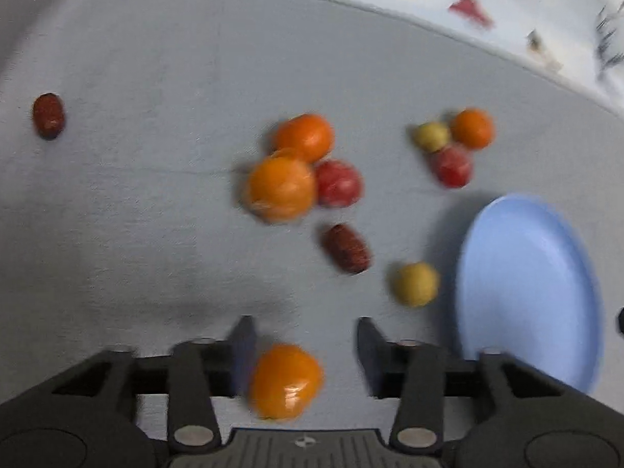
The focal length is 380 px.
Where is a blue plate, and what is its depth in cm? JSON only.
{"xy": [527, 297], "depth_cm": 29.6}
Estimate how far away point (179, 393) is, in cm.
7.3
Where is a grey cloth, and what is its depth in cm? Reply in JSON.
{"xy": [48, 253], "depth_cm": 19.1}
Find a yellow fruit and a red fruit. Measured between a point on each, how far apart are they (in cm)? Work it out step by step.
Yellow fruit: pixel (416, 283), depth ≈ 24.4 cm
Red fruit: pixel (340, 186), depth ≈ 24.2 cm
Offset in the image plane ≈ 8.2 cm
Depth offset = 24.4 - 24.2 = 0.2 cm
Total distance = √(offset in the image plane² + depth offset²) = √(8.2² + 0.2²) = 8.2 cm
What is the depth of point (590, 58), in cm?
51.5
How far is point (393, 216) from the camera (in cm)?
28.8
